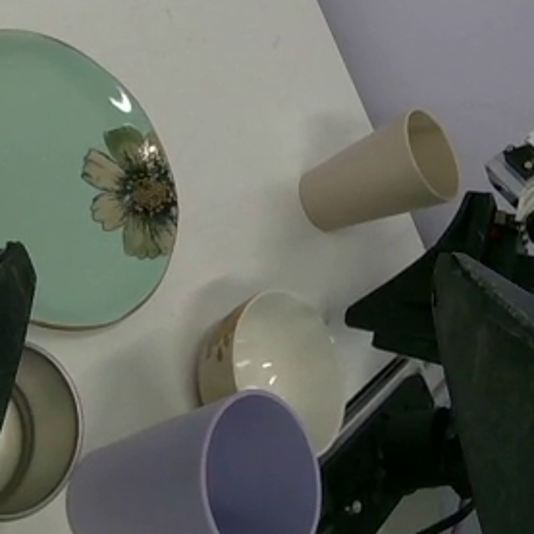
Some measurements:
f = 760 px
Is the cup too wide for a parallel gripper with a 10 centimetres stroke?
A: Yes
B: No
B
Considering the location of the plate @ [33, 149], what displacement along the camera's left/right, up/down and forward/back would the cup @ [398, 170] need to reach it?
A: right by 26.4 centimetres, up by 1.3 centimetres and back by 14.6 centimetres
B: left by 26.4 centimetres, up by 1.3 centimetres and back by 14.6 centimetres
B
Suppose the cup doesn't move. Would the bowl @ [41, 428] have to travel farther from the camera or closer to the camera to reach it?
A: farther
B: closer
A
